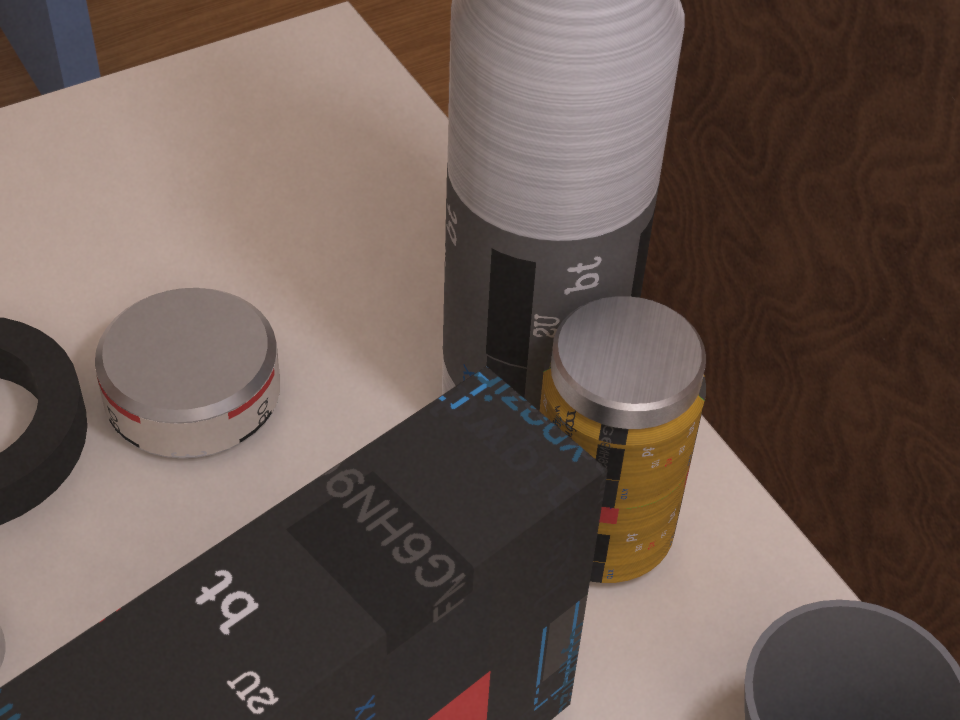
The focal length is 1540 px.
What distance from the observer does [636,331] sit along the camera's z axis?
0.62 m

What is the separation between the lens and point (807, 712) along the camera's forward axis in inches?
24.88

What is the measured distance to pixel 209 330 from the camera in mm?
731

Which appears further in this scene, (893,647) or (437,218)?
(437,218)

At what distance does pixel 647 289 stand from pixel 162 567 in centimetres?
68.1

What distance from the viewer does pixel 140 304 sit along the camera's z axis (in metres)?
0.74

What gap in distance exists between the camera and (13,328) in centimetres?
74.2

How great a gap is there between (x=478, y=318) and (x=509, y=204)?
0.07 m

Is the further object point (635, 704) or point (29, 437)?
point (29, 437)

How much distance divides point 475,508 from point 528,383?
0.17m

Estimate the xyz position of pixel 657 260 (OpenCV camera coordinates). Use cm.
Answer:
(14.5, -8.1, 125.1)

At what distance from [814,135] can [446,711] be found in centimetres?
57.6

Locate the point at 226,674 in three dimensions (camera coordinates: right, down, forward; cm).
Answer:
(-7.7, 9.5, 46.5)

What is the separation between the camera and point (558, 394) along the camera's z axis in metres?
0.62

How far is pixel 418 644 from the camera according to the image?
0.50 metres

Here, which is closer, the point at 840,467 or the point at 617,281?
the point at 617,281

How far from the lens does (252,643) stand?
18.60 inches

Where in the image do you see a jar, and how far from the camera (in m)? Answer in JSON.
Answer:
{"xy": [629, 420], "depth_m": 0.597}
